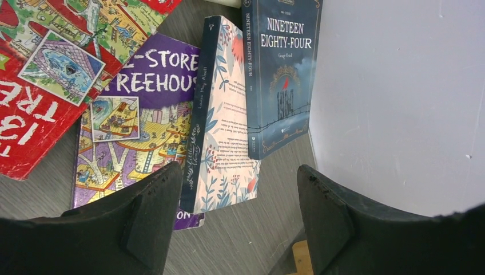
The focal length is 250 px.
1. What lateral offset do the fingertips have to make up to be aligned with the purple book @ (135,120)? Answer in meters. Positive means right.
-0.095
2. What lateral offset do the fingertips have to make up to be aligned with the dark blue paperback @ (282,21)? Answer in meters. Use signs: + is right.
+0.053
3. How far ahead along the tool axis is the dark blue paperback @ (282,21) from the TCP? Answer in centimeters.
22.9
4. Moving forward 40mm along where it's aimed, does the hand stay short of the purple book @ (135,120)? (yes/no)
Yes
